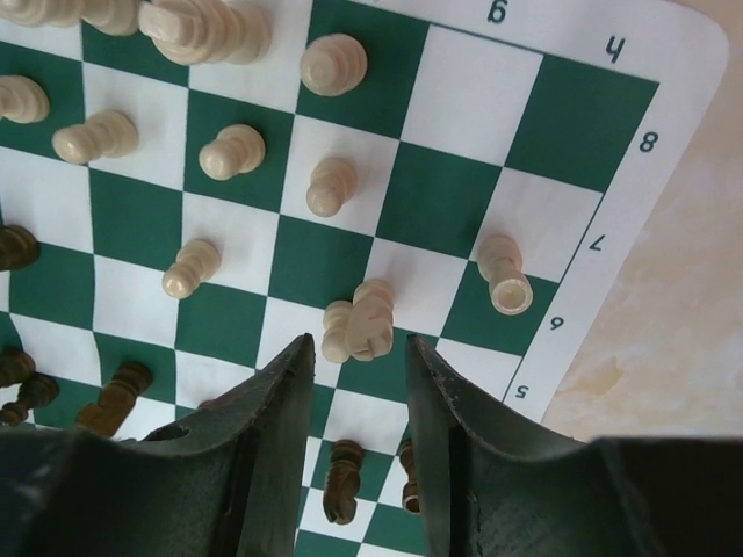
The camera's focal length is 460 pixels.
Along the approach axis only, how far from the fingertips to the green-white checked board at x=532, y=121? It's 58 millimeters.
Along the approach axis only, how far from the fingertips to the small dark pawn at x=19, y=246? It's 46 millimeters.
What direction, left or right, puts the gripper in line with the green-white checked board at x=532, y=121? Right, no doubt.
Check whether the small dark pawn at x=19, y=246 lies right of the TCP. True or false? false
